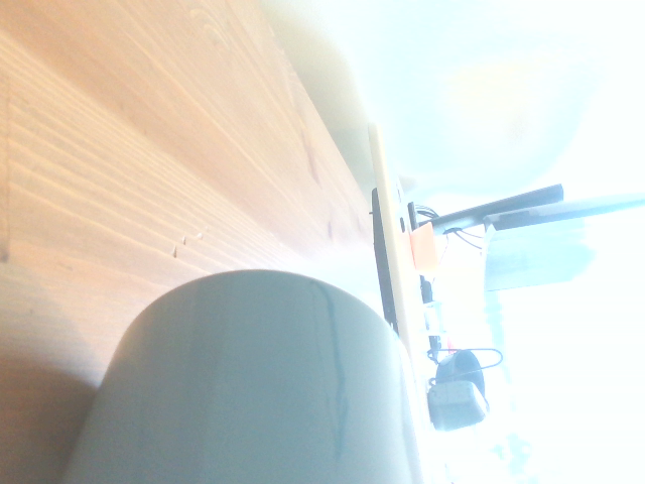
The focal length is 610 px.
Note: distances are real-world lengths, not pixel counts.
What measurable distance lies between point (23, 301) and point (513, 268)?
171.8cm

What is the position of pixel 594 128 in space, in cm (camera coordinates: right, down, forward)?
(63.0, -28.1, 140.9)

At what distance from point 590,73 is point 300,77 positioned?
554mm

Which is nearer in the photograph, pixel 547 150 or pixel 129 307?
pixel 129 307

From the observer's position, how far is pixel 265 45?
41.3 centimetres

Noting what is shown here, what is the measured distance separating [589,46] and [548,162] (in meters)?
0.556

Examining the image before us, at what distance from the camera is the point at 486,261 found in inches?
63.89

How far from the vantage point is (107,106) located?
193mm

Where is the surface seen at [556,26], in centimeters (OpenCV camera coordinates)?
(38.1, -36.0, 98.7)

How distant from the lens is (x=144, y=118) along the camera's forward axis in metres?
0.217

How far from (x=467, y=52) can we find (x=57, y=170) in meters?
0.969

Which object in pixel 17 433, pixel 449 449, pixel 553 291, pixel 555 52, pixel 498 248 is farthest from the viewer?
pixel 553 291

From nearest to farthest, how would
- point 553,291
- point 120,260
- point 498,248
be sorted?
point 120,260 < point 498,248 < point 553,291

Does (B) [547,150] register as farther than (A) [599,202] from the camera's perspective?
Yes

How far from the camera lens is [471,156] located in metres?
1.481

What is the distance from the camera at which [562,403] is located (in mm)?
2435

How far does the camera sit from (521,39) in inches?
39.74

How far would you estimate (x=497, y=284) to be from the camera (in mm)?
1928

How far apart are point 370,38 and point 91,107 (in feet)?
2.715

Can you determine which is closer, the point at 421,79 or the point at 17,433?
the point at 17,433

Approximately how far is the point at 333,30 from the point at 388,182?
25.7 centimetres

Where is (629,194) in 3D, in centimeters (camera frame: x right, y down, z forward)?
(63.7, -11.7, 126.5)

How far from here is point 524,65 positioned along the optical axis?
109.0 cm
